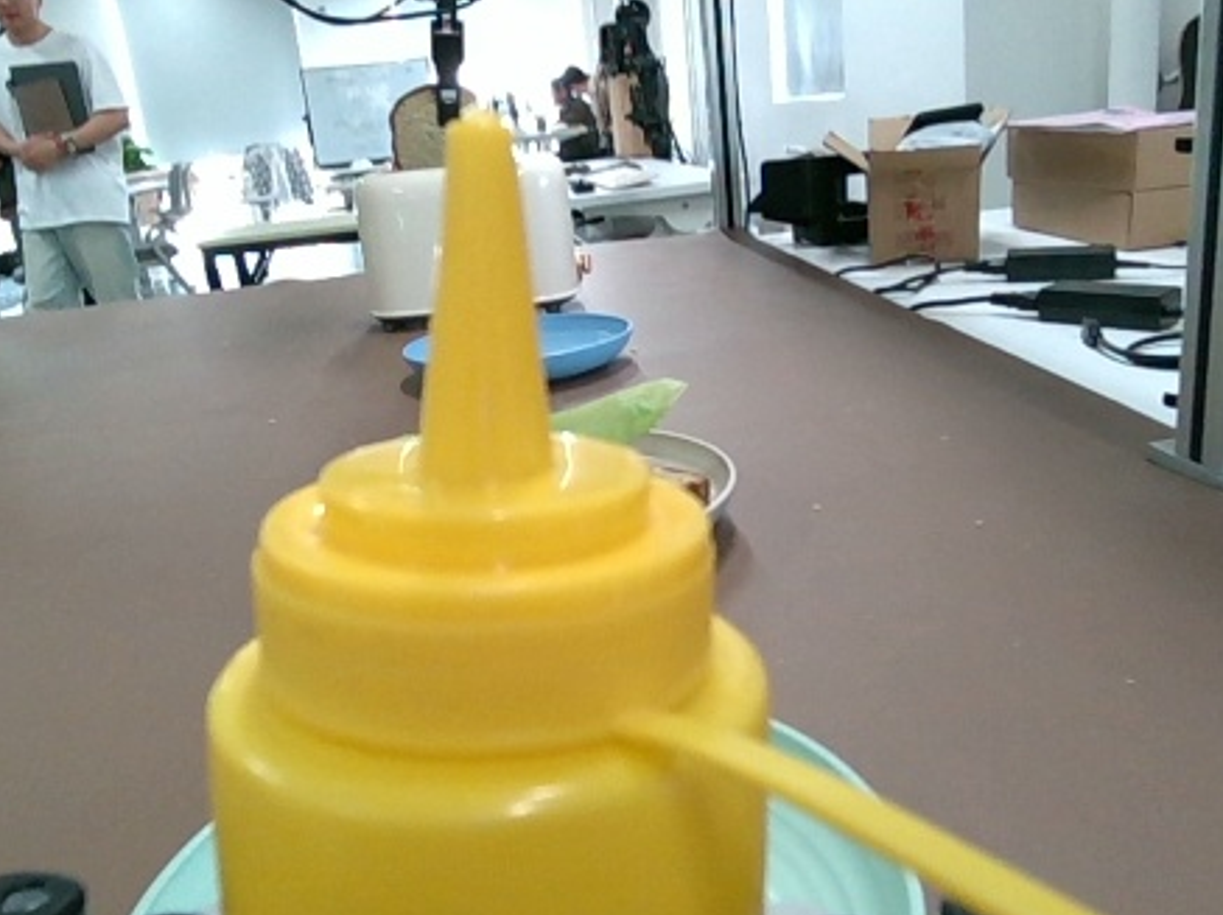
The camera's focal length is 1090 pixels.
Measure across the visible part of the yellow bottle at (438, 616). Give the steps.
Physical span ≈ 3.8 cm
Edges: (258, 616), (715, 616)
Apparent span = 715 − 258 = 457 px
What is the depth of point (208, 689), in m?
0.445
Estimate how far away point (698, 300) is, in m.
1.158
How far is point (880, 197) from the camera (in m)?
1.322
